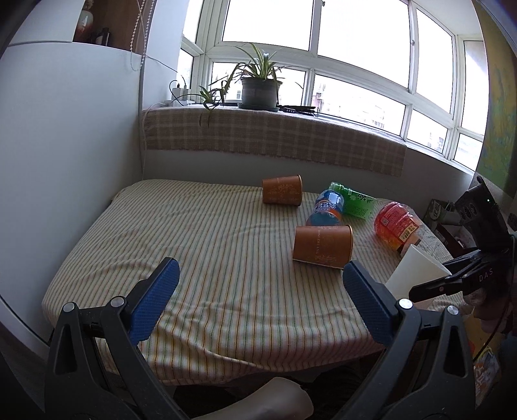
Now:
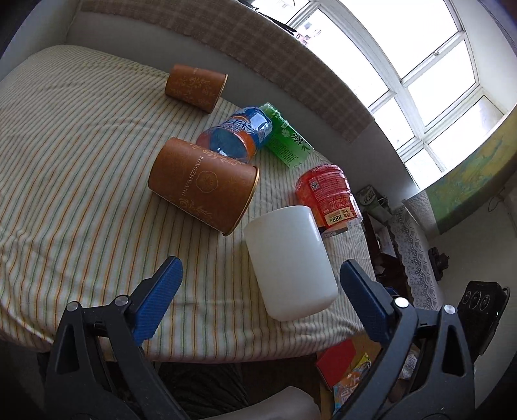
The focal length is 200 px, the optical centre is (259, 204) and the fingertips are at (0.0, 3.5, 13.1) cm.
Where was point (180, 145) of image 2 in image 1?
[304, 228]
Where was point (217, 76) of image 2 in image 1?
[294, 179]
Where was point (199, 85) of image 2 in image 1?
[286, 189]
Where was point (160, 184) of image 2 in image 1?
[301, 253]
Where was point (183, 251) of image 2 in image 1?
[324, 285]
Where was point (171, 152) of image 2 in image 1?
[301, 233]
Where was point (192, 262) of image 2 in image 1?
[331, 290]
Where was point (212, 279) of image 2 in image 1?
[346, 296]
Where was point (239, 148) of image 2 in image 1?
[334, 219]
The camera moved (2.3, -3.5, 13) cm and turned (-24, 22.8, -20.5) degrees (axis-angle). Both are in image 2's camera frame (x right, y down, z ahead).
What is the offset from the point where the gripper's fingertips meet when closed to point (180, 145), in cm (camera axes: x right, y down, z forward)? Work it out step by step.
In image 1: (304, 228)
Lens distortion: too large to triangulate
Depth ≈ 14.9 cm
Right of the camera ≈ -6.4 cm
Down from the camera ≈ -4.8 cm
From the fingertips = (right, down, depth) - fingertips = (-6.4, -4.8, 14.9) - (0.0, 3.5, 13.1) = (-6.4, -8.3, 1.8) cm
Between the fingers? no
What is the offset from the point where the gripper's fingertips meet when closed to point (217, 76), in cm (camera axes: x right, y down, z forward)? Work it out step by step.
In image 1: (294, 179)
Lens distortion: too large to triangulate
Depth ≈ 24.2 cm
Right of the camera ≈ -6.0 cm
Down from the camera ≈ -18.6 cm
From the fingertips = (right, down, depth) - fingertips = (-6.0, -18.6, 24.2) - (0.0, 3.5, 13.1) = (-6.0, -22.1, 11.1) cm
Between the fingers? no
